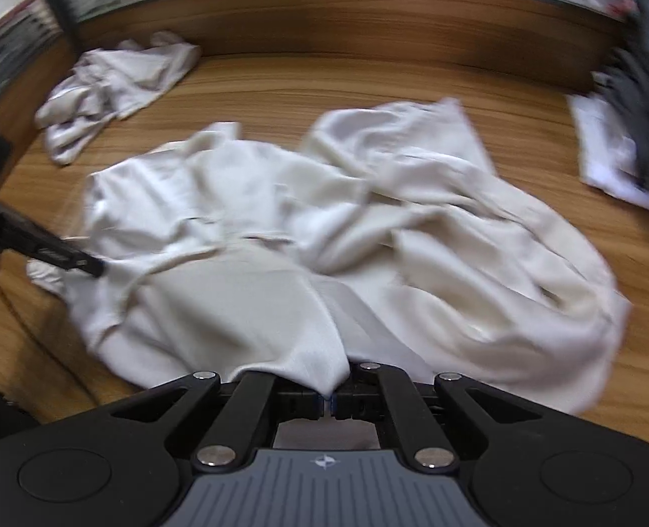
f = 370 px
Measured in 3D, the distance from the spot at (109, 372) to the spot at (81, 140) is 15.2 inches.
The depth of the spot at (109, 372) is 11.9 inches.
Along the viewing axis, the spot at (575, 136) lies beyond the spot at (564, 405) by 5.2 inches.
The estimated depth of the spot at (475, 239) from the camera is 10.8 inches.
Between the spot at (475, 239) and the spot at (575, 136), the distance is 10.0 inches.
